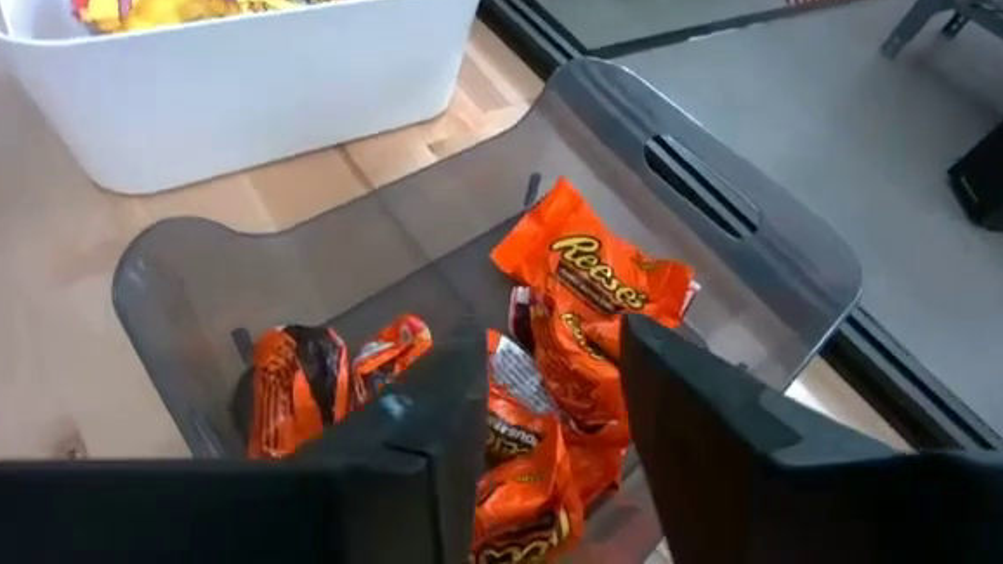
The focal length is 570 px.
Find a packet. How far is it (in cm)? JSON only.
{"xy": [302, 400], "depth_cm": 18.2}
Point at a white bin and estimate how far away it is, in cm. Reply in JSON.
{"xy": [183, 103], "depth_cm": 21.6}
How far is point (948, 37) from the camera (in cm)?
256.5
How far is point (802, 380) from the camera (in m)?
0.255
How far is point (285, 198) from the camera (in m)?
0.260
